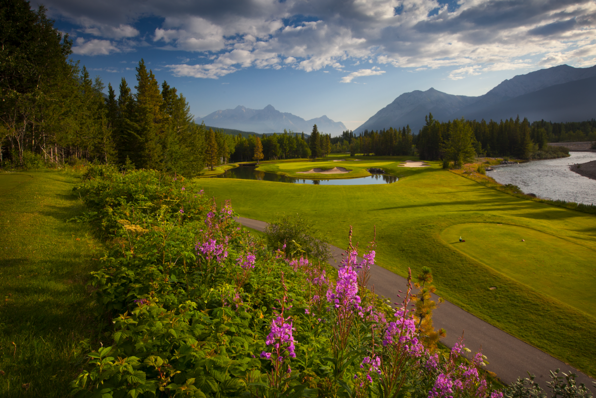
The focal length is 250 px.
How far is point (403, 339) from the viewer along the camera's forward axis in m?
2.38

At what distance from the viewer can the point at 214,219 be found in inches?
248

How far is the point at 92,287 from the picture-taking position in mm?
4809

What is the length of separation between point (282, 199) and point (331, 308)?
97.2 feet

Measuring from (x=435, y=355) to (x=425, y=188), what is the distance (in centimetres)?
3886

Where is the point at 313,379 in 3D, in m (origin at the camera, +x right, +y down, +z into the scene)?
(0.16, 1.89, 2.68)

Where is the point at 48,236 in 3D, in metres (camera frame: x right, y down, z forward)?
(-6.97, 1.03, 7.11)

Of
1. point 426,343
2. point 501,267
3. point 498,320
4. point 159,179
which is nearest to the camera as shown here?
point 426,343

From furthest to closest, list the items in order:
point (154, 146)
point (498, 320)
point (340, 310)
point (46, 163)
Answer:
point (154, 146) → point (46, 163) → point (498, 320) → point (340, 310)

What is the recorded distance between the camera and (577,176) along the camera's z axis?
5538 centimetres

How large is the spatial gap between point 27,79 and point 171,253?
36.0 metres

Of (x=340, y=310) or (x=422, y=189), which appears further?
(x=422, y=189)

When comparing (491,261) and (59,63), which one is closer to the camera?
(491,261)

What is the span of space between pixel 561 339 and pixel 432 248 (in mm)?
7775

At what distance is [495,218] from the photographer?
2172 centimetres

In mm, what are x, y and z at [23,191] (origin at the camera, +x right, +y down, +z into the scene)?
(-12459, -349, 11547)

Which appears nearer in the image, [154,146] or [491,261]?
[491,261]

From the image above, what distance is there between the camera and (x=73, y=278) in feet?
16.9

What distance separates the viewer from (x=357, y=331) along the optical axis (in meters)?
2.85

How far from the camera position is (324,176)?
62938 millimetres

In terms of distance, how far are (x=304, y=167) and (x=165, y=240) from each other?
243 ft

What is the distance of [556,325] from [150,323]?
14247 mm

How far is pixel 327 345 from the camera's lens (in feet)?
11.4
